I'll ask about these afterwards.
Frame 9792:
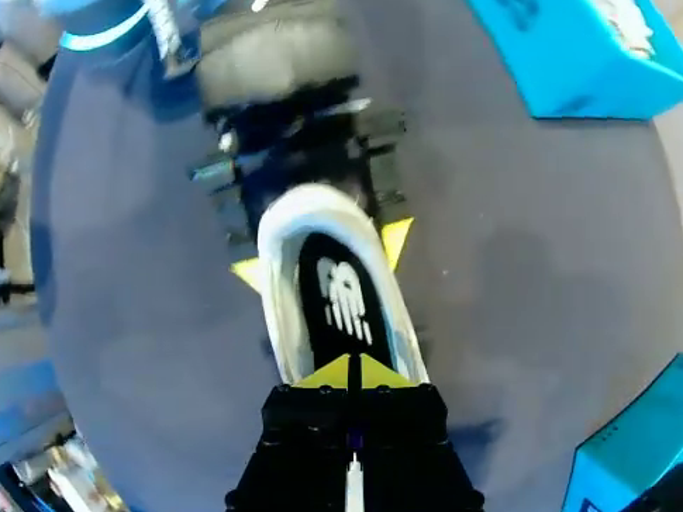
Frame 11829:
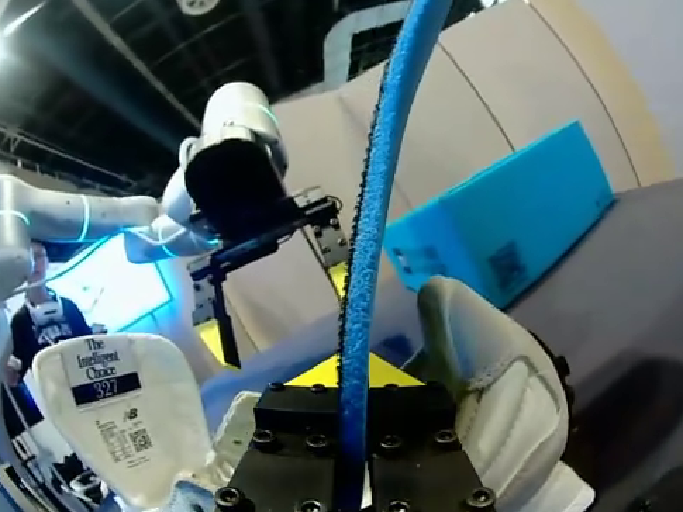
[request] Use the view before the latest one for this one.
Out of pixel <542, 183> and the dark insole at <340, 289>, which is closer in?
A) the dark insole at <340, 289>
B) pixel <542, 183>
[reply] A
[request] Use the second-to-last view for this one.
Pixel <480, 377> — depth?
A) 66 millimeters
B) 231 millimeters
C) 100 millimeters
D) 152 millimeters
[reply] B
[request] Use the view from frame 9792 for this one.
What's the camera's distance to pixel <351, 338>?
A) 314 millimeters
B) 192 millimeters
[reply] B
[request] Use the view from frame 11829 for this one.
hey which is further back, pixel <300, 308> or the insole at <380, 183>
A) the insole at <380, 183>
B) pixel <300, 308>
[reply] B
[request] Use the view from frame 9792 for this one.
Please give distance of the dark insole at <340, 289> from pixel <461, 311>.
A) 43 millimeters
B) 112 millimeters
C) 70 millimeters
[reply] B
